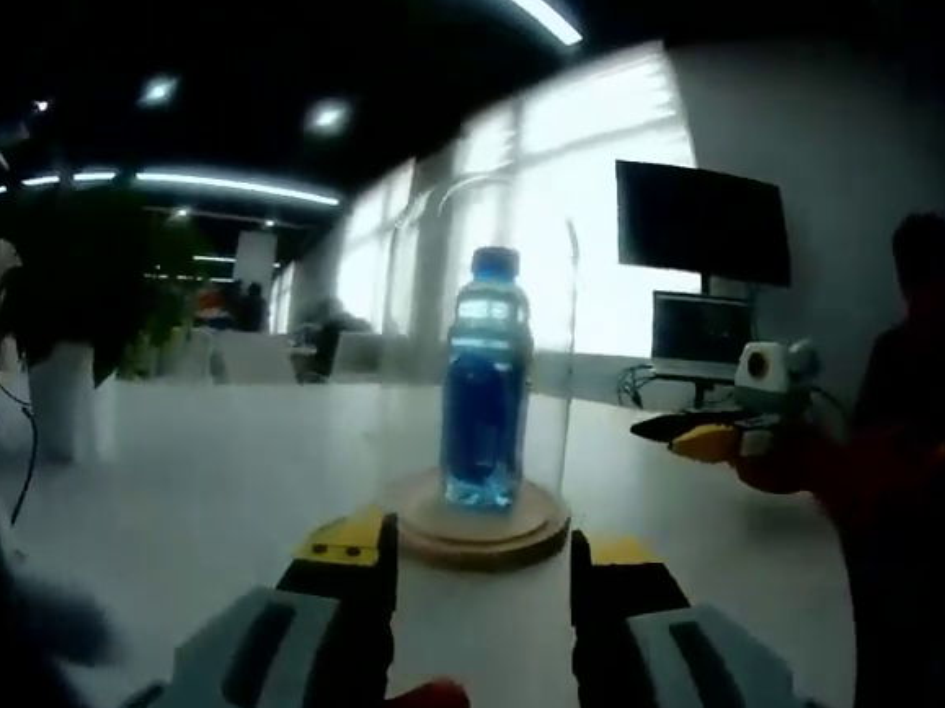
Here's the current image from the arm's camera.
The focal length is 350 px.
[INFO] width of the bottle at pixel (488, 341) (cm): 6
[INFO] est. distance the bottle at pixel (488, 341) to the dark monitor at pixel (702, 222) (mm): 1081
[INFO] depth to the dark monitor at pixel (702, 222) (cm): 92
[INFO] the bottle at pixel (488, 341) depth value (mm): 251
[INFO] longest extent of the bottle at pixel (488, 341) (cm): 21
